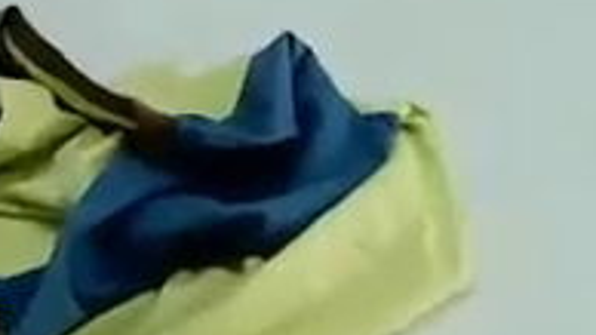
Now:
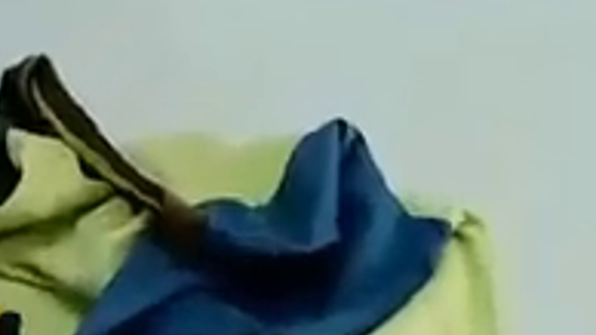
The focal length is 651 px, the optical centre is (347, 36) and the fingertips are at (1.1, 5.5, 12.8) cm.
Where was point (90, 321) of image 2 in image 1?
[73, 223]
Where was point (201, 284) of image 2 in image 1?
[174, 183]
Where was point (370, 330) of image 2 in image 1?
[332, 204]
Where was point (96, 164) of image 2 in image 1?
[69, 98]
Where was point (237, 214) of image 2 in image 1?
[203, 121]
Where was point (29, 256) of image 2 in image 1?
[11, 189]
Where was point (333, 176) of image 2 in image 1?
[287, 82]
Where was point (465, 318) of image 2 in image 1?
[420, 194]
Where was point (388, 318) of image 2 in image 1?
[348, 194]
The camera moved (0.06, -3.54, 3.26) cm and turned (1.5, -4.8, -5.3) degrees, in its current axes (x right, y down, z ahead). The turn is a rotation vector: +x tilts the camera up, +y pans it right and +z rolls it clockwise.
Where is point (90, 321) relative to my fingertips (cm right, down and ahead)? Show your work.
Match in image 1: (73, 223)
Lens distortion: too large to triangulate
Depth ≈ 21.4 cm
Right of the camera ≈ -9.7 cm
Down from the camera ≈ 10.7 cm
From the fingertips = (right, down, depth) − fingertips = (-9.7, 10.7, 21.4) − (1.1, 5.5, 12.8) = (-10.8, 5.2, 8.6) cm
Would closing now pinch that exact spot? no
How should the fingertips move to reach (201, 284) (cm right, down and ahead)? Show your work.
Match in image 1: (174, 183)
Lens distortion: too large to triangulate
Depth ≈ 25.0 cm
Right of the camera ≈ -6.1 cm
Down from the camera ≈ 10.2 cm
From the fingertips = (right, down, depth) − fingertips = (-6.1, 10.2, 25.0) − (1.1, 5.5, 12.8) = (-7.2, 4.7, 12.2) cm
Would closing now pinch that exact spot? no
